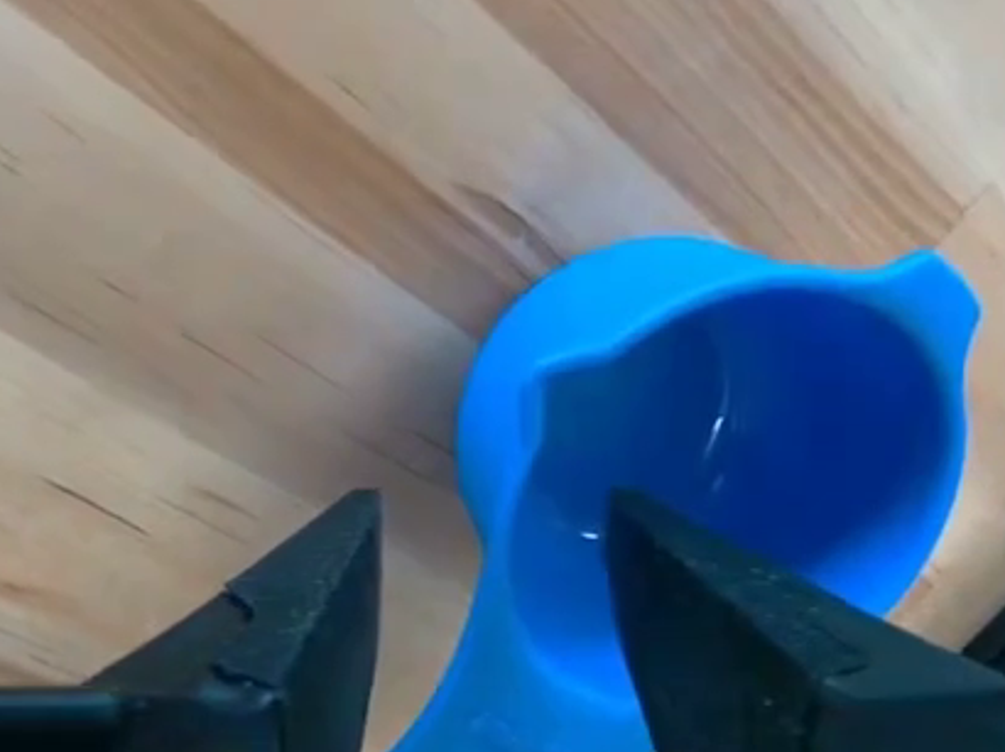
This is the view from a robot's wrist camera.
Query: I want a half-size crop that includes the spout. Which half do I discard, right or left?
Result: Left
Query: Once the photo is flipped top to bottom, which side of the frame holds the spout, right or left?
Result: Right
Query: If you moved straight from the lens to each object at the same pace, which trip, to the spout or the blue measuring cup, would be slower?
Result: The blue measuring cup
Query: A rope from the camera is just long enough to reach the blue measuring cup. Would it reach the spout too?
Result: Yes
